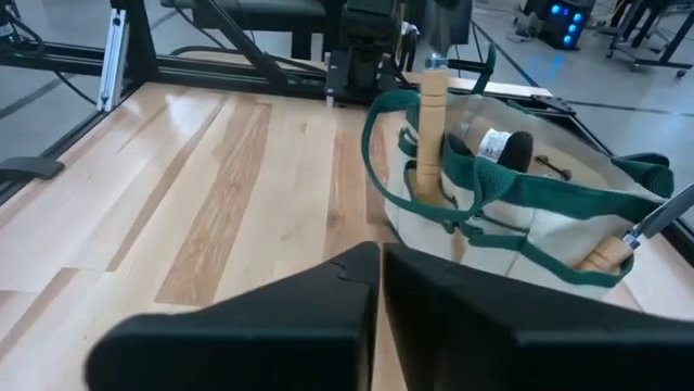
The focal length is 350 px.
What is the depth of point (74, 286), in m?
0.286
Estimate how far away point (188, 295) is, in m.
0.291
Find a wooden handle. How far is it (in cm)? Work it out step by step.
Location: (435, 80)
Endpoints: (425, 201), (435, 69)
Span in pixels = sqrt((435 - 425)**2 + (201 - 69)**2) = 132 px
Actual span ~ 9.2 cm
Distance = focal length * actual span / span in pixels = 350 * 9.2 / 132 = 24.4 cm
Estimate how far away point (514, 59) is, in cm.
365.2
